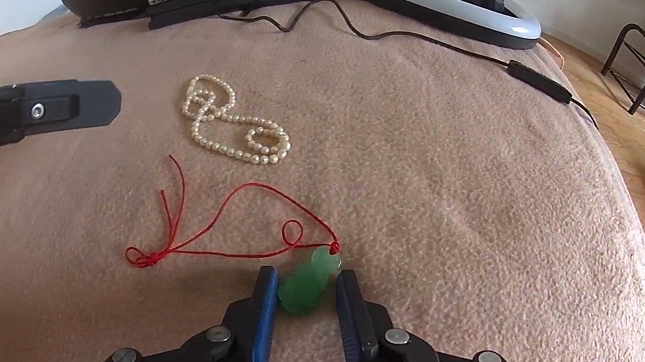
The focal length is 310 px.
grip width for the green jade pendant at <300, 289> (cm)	1.4
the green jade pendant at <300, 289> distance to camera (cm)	11.4
